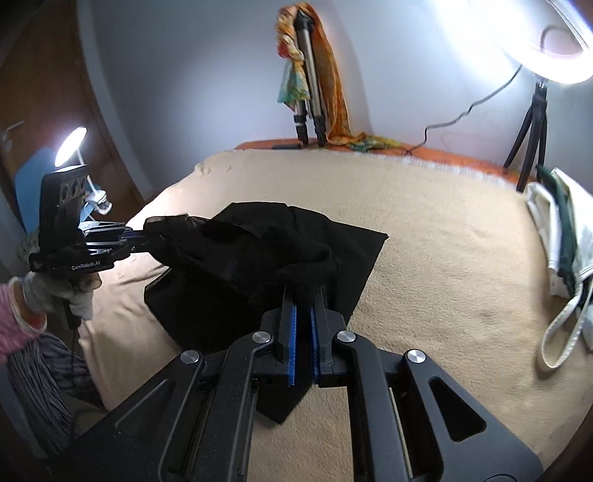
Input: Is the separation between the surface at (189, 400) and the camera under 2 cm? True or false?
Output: false
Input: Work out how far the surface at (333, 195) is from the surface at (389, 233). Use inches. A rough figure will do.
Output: Somewhere around 5 in.
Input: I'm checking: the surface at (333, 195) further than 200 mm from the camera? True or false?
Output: true
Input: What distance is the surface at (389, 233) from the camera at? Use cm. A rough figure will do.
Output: That's 25 cm.
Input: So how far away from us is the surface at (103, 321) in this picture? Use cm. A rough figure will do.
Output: It's about 24 cm away.
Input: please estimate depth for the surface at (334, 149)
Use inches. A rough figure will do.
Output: Maybe 19 in.
